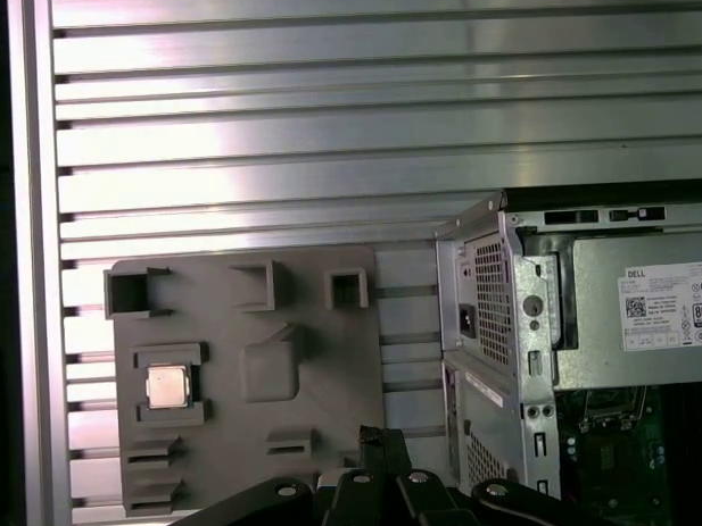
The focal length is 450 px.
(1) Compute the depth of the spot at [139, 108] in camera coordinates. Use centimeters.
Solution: 38.9 centimeters
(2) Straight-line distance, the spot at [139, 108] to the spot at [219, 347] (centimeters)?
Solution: 21.7 centimeters
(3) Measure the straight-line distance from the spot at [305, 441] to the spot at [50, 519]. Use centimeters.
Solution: 22.9 centimeters
